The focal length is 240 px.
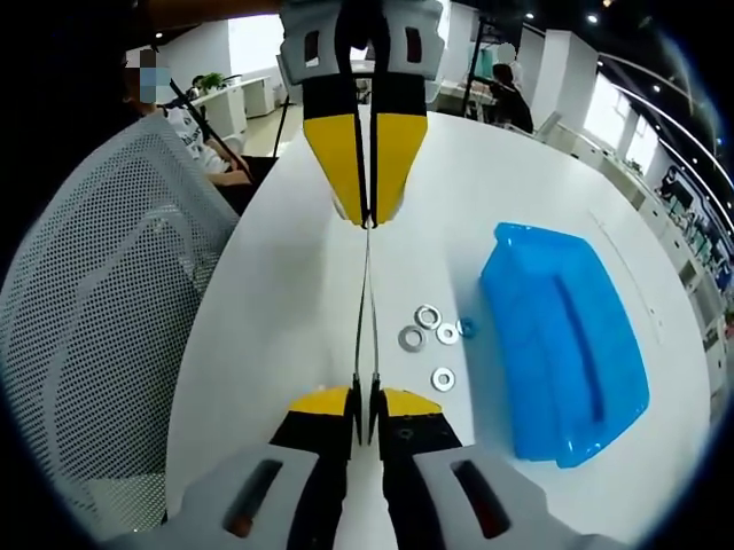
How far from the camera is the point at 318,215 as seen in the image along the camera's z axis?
23.2 cm

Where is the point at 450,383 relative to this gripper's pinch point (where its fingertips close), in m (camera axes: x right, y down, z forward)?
(0.047, 0.003, 0.012)

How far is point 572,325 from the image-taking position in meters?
0.16

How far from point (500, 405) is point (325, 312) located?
138 mm

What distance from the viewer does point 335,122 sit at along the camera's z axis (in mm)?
78

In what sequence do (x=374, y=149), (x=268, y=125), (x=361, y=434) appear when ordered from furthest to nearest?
1. (x=268, y=125)
2. (x=361, y=434)
3. (x=374, y=149)

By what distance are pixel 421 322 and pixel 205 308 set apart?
166 mm

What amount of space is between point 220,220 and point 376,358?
0.662 ft

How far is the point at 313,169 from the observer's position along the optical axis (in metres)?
0.30

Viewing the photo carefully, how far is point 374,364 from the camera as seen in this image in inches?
5.69

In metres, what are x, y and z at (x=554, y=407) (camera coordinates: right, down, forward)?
(0.094, 0.065, 0.083)

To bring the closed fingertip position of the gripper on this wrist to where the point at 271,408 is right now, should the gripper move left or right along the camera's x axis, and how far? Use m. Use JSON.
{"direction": "left", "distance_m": 0.062}

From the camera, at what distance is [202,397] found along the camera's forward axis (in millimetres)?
119

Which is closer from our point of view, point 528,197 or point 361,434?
point 361,434

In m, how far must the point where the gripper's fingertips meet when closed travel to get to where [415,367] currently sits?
0.03

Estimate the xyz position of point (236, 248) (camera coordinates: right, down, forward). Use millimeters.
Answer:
(-123, -30, 202)

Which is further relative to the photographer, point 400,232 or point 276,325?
point 400,232

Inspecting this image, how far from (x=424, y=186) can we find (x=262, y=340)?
9.82 inches

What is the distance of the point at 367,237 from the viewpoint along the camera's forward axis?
21.3cm

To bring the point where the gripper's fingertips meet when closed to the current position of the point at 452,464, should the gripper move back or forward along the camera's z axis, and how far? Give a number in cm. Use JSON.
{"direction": "back", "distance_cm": 7.6}

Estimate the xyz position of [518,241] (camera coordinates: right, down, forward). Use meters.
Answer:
(0.116, -0.030, 0.160)

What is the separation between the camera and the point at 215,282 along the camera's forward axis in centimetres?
17.6

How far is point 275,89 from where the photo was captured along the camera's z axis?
10.232 ft

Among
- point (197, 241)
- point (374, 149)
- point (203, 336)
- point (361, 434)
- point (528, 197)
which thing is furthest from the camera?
point (528, 197)

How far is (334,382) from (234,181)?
0.75 meters

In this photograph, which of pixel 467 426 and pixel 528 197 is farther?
pixel 528 197

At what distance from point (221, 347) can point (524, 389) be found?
0.20 m
